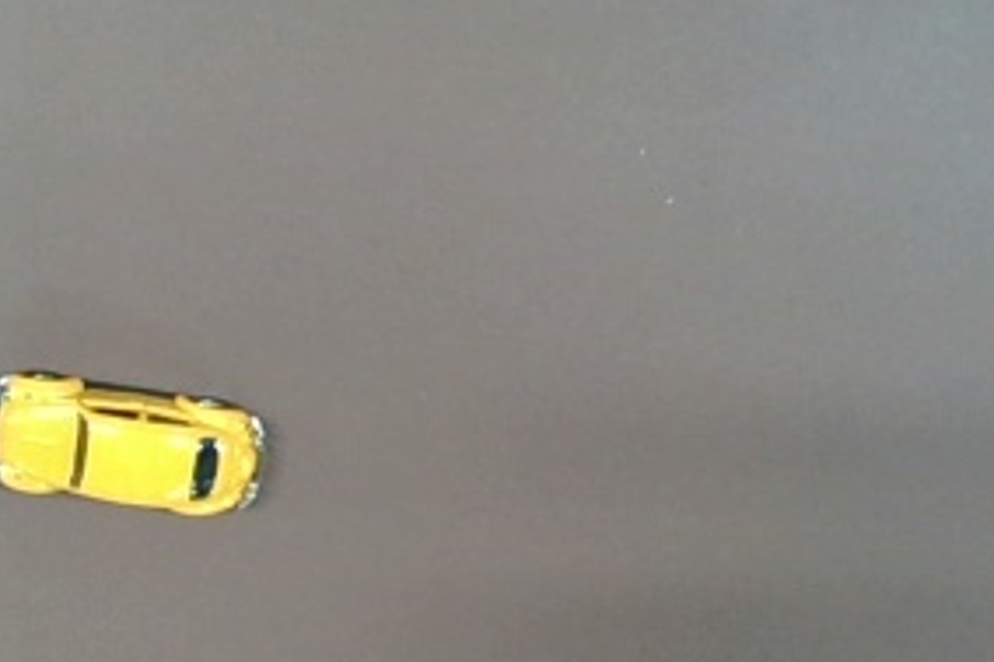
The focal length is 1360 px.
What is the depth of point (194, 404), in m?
0.549
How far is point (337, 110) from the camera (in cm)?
53.9
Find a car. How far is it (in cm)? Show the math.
Location: (85, 439)
Edges: (116, 501), (131, 387)
Apparent size = sqrt((131 - 116)^2 + (501 - 387)^2) = 115 px
Actual size ≈ 4.7 cm
Distance = focal length * actual size / apparent size = 1360 * 4.7 / 115 = 55.6 cm
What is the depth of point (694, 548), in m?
0.580
